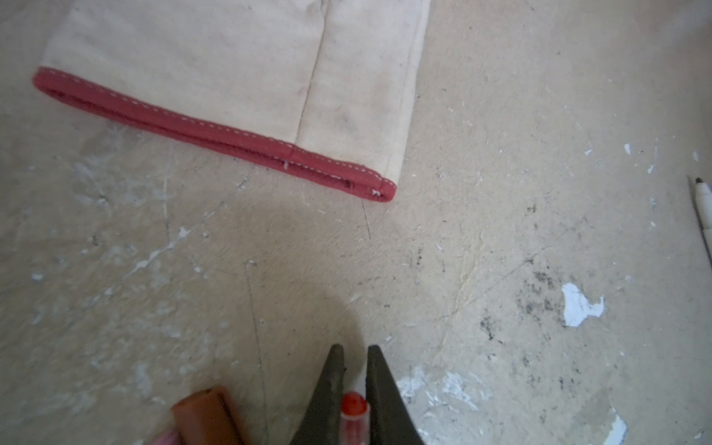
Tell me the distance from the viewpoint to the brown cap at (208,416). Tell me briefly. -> Looks like 7.8 centimeters.
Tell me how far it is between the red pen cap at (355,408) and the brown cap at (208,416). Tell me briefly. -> ~4.6 centimeters
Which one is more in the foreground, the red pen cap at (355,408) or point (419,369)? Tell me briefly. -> The red pen cap at (355,408), it seems.
